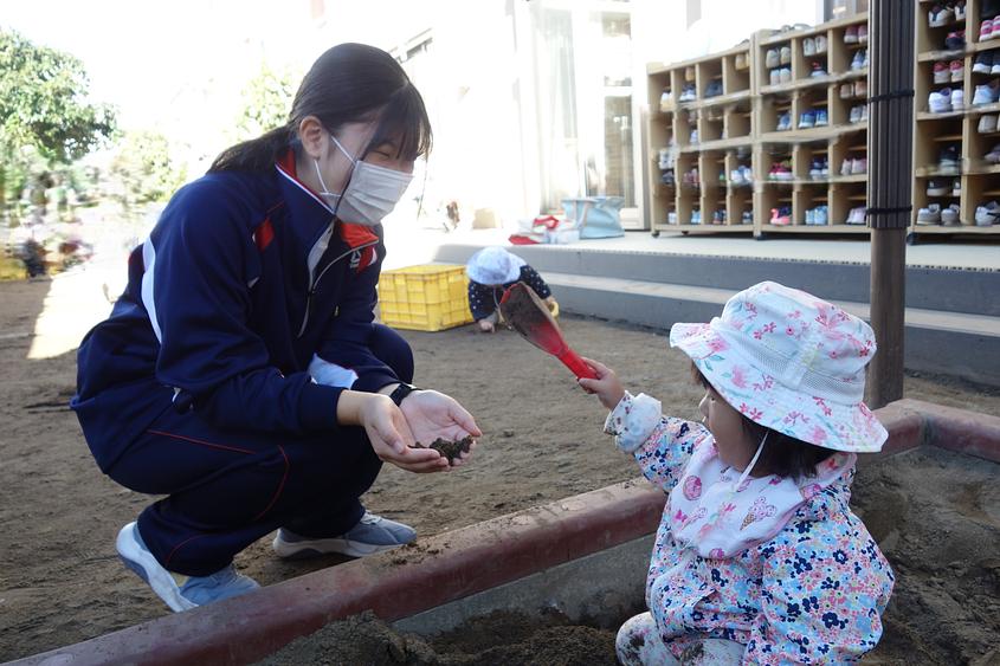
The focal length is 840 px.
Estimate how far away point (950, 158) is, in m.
5.125
